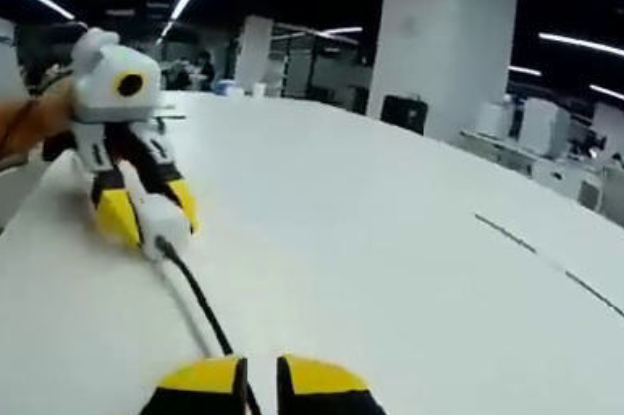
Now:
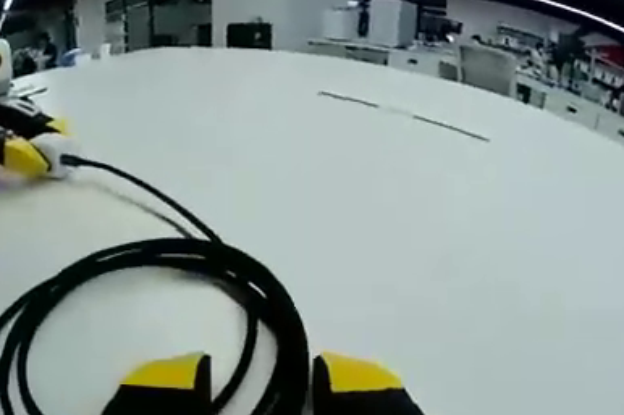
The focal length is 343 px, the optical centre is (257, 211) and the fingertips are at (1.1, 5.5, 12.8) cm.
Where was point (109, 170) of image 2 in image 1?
[190, 280]
